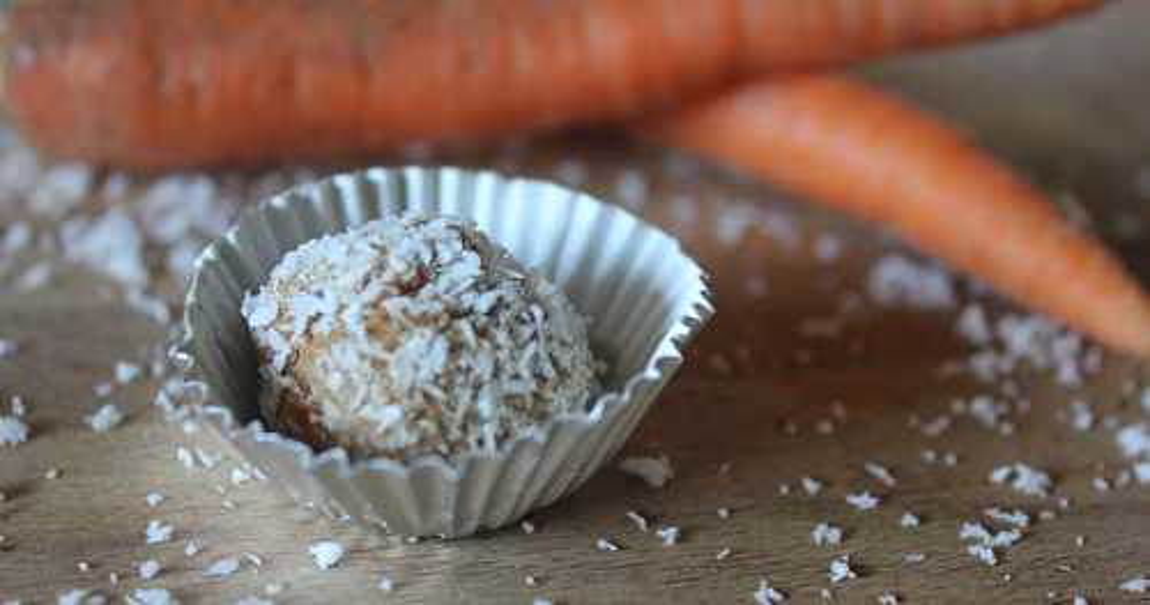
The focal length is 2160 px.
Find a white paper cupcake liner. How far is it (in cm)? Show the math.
Position in the image: (546, 242)
Opposite edges: (182, 366), (711, 311)
Size in pixels = √((711 − 182)² + (366 − 311)²) = 532 px
True size ≈ 5.0 cm
Distance = focal length × true size ÷ size in pixels = 2160 × 5.0 ÷ 532 = 20.3 cm
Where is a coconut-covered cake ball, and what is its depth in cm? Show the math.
Position in the image: (412, 341)
Opposite edges: (251, 332), (592, 360)
Size in pixels = √((592 − 251)² + (360 − 332)²) = 342 px
True size ≈ 3.0 cm
Distance = focal length × true size ÷ size in pixels = 2160 × 3.0 ÷ 342 = 18.9 cm
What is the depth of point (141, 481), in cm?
20.1
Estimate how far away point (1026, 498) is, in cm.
20.7
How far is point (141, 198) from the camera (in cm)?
25.2
